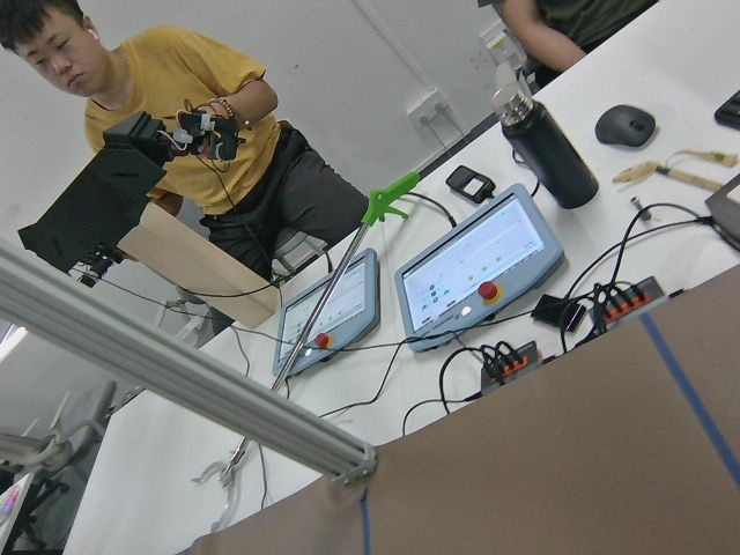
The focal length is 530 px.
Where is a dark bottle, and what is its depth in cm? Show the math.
Pixel: (530, 127)
Opposite edges: (524, 159), (562, 132)
Apparent size = √((562 − 524)² + (159 − 132)²) = 47 px
Physical size ≈ 6.5 cm
Depth = focal length × physical size ÷ apparent size = 530 × 6.5 ÷ 47 = 73.3 cm
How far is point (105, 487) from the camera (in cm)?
148.7
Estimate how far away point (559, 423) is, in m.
0.558
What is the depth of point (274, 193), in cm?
160.8
